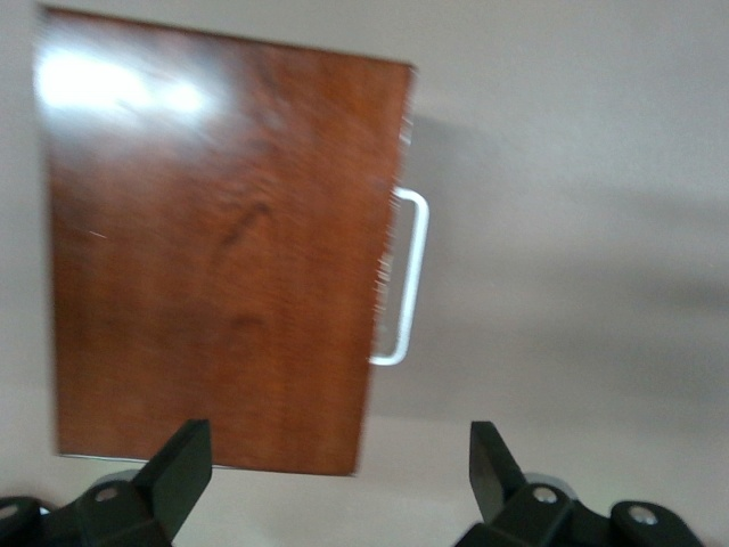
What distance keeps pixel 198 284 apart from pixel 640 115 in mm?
548

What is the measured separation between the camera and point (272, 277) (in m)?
0.34

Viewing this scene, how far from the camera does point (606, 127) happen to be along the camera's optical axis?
0.54m

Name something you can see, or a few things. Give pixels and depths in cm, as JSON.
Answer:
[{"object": "handle", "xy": [414, 274], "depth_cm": 56.8}]

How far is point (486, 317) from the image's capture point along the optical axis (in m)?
0.59

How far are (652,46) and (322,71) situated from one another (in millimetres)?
447

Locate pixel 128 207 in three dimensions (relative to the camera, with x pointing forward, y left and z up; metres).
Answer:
(0.323, 0.177, 0.052)

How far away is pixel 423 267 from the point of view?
22.32 inches

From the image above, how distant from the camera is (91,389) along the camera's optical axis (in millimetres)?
355

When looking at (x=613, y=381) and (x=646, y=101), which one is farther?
(x=613, y=381)

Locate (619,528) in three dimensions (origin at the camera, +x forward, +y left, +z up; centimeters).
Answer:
(9.4, -5.4, -5.4)

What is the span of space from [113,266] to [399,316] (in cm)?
34.6

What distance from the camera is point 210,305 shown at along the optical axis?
34.4cm

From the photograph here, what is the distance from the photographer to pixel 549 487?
0.351ft

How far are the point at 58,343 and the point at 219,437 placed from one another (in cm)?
14.7

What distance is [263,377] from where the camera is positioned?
362mm

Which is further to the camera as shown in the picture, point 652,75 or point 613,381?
point 613,381

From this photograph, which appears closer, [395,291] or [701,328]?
[395,291]
